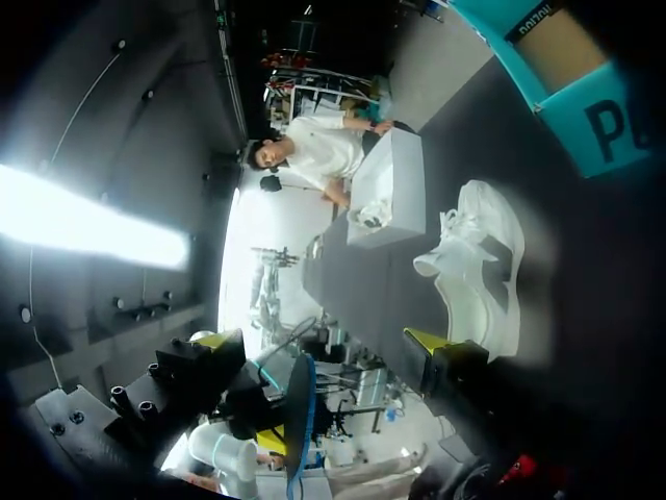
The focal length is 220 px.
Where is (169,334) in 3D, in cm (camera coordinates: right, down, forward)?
(-271.3, 142.3, 291.1)

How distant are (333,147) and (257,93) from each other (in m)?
3.791

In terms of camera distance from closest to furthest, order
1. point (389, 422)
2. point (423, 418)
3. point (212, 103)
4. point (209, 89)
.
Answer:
point (423, 418) → point (389, 422) → point (209, 89) → point (212, 103)

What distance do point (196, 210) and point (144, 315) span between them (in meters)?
2.304

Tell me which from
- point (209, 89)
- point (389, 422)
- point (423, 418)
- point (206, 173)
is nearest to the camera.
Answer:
point (423, 418)

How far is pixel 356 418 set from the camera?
93.16 inches

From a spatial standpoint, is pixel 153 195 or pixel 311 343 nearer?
pixel 153 195

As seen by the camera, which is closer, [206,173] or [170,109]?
[170,109]

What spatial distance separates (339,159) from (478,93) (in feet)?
3.836

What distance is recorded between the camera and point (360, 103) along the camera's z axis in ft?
9.203

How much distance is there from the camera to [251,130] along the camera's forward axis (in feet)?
15.008

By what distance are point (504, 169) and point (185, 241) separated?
14.196 feet

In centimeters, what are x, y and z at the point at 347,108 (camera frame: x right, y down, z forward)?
(32.6, -218.6, 282.2)

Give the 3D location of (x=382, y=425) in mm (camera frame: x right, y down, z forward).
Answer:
(593, 1801, 1715)

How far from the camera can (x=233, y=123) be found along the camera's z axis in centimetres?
378.0

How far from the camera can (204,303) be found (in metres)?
4.164

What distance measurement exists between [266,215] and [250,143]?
1.999 m

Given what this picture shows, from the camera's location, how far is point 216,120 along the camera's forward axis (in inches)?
130.58

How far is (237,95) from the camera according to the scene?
3106 millimetres

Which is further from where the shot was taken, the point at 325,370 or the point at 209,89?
the point at 209,89

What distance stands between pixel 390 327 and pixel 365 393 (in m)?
1.577

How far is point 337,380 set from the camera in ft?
6.879

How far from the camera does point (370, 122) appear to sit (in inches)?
43.22
